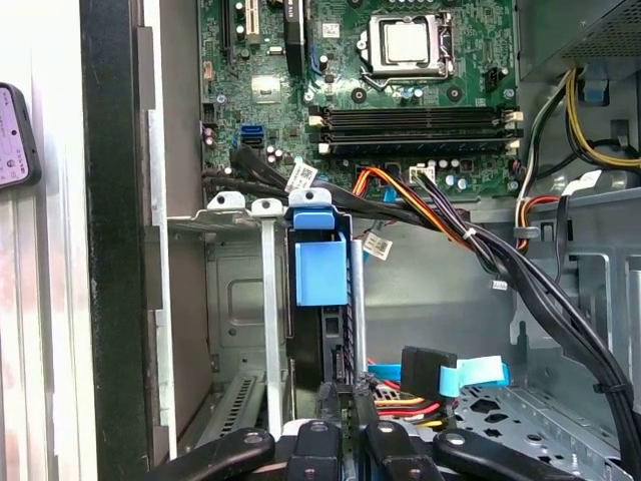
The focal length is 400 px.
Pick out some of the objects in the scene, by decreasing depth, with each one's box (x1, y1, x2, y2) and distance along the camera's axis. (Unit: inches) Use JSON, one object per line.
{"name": "green motherboard", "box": [200, 0, 518, 200], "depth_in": 11.9}
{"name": "black RAM slot", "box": [310, 107, 512, 131], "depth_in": 11.9}
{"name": "black RAM slot", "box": [219, 0, 232, 63], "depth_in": 11.7}
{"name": "yellow cable", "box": [566, 69, 641, 166], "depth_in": 11.5}
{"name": "black RAM slot", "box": [317, 130, 523, 157], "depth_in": 11.0}
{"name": "black cable bundle", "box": [203, 148, 641, 480], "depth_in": 8.4}
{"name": "black connector with blue tab", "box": [400, 347, 510, 404], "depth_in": 4.4}

